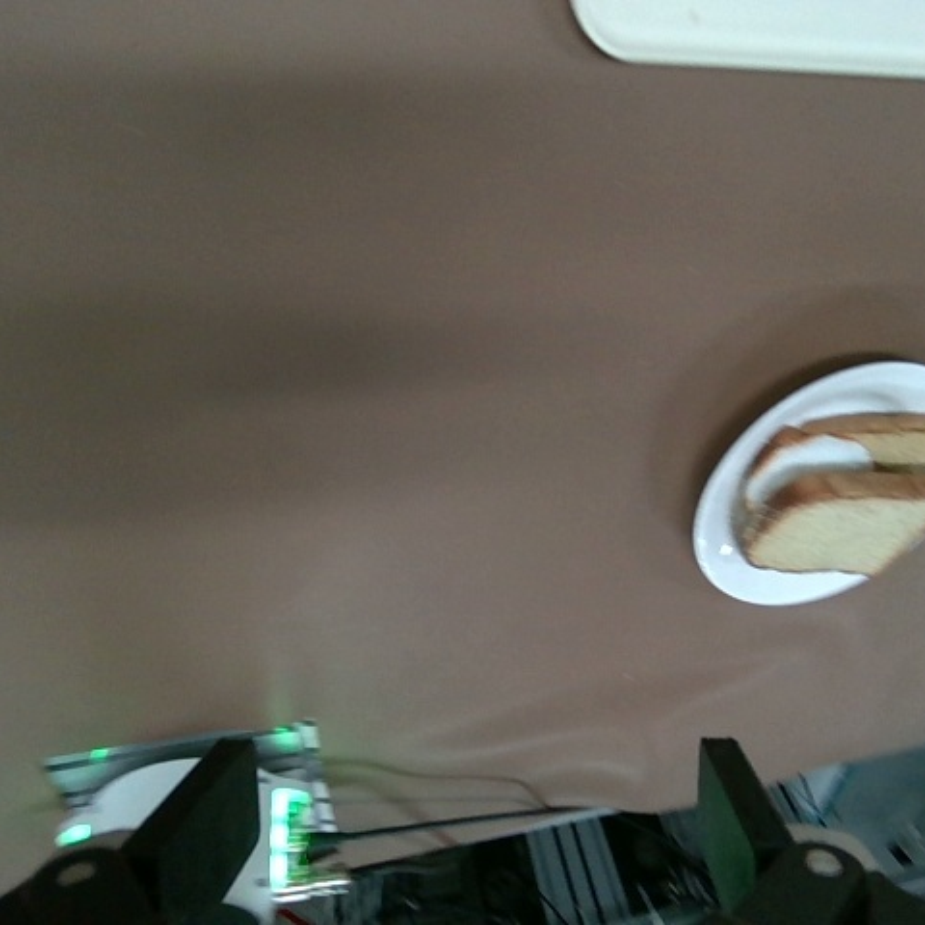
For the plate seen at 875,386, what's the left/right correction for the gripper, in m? right by 0.241 meters
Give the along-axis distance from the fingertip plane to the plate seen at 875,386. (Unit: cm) 34.0 centimeters
